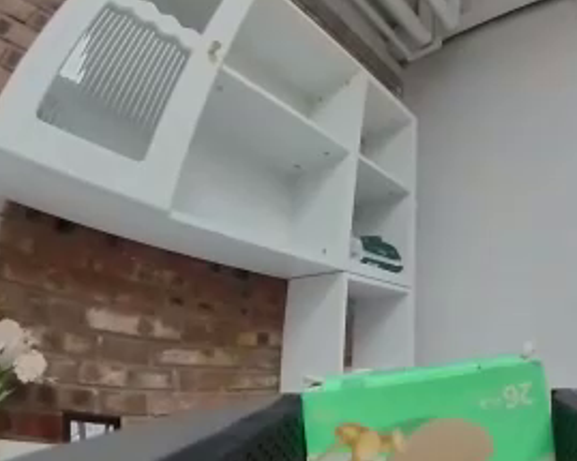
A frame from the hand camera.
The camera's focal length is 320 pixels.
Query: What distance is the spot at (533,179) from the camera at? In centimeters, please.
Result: 94.5 cm
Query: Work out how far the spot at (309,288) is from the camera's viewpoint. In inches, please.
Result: 34.5 in
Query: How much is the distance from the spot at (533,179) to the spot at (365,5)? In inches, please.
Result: 45.1 in
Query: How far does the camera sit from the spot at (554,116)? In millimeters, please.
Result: 935 mm
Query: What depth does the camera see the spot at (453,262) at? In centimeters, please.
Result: 111.5 cm
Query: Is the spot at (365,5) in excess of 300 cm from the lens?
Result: no
